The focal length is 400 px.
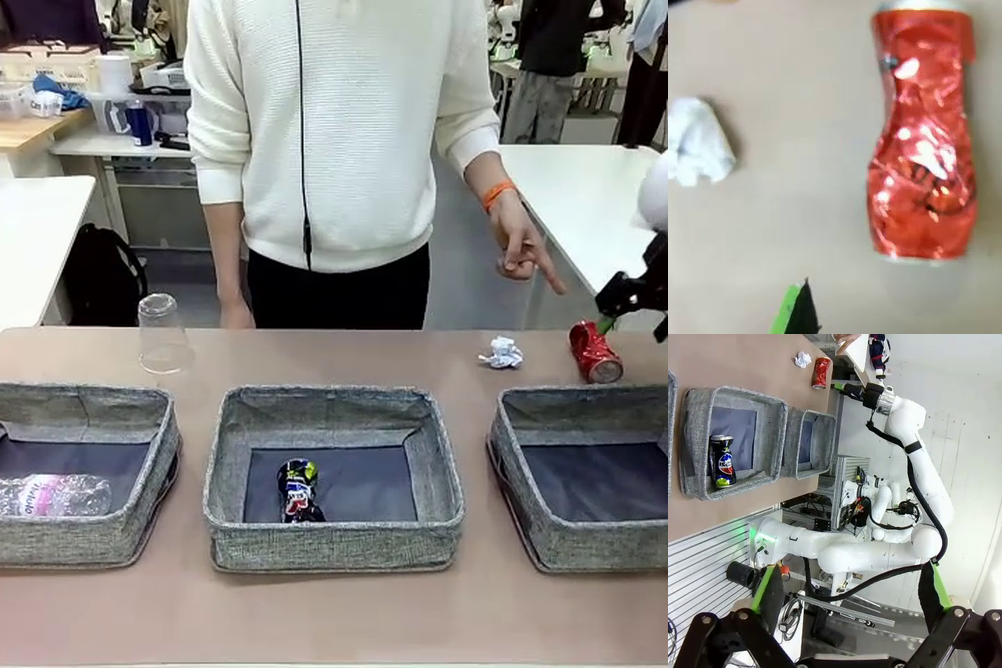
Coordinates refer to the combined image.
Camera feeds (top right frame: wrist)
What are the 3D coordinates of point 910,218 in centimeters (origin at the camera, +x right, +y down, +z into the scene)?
(3.6, 2.4, 19.0)

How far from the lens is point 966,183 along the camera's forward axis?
7.33 inches

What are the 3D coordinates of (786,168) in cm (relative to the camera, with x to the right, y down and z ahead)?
(-3.0, 0.1, 25.6)

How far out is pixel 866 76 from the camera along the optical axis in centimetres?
23.0

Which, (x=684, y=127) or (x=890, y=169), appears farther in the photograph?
(x=684, y=127)

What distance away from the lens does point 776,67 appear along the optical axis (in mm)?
248

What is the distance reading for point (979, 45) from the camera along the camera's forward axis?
0.206 meters

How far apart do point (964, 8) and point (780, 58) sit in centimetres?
11.3

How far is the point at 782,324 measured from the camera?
114 mm

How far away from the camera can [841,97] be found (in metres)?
0.237

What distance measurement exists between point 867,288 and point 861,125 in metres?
0.101

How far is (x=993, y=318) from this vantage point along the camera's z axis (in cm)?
22.4

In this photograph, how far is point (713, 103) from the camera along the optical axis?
26.8 centimetres

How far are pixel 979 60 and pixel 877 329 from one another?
0.177m

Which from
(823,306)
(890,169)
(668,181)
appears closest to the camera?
(890,169)

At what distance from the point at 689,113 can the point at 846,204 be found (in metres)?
0.111

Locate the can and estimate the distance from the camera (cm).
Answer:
(924,133), 18.5 cm

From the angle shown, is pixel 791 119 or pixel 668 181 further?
pixel 668 181
